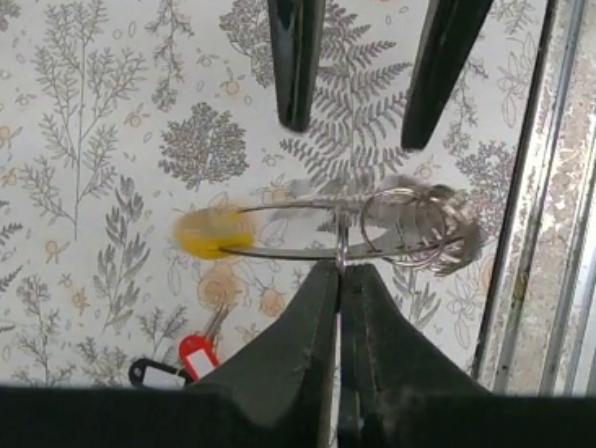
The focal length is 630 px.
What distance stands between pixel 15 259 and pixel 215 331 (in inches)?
6.02

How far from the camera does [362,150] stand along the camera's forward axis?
0.424m

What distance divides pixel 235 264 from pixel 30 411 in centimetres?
40.9

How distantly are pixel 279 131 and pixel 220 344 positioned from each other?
0.151m

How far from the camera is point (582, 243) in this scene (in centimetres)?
40.4

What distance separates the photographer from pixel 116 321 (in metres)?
0.457

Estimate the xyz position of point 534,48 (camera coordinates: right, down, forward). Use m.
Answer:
(0.157, -0.116, 0.402)

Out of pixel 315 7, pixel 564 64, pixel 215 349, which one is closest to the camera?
pixel 315 7

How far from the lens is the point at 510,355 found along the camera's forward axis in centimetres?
41.5

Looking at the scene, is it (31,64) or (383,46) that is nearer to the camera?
(383,46)

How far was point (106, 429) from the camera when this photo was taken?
0.110ft

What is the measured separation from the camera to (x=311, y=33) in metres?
0.111

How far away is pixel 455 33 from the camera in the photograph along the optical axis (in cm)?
10.3

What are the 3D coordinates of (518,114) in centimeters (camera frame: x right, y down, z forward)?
(14.6, -7.2, 40.6)

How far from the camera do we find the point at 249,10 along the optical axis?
16.97 inches

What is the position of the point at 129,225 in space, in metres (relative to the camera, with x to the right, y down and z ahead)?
(-0.116, 0.001, 0.452)

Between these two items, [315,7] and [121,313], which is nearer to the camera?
[315,7]

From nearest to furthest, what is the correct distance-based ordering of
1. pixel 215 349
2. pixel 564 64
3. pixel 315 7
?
pixel 315 7 < pixel 564 64 < pixel 215 349

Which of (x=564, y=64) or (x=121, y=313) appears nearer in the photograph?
(x=564, y=64)

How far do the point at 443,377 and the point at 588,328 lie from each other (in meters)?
0.372

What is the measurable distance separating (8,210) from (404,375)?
0.443 m

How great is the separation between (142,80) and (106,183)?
0.076 metres

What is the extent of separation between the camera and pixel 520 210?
409mm
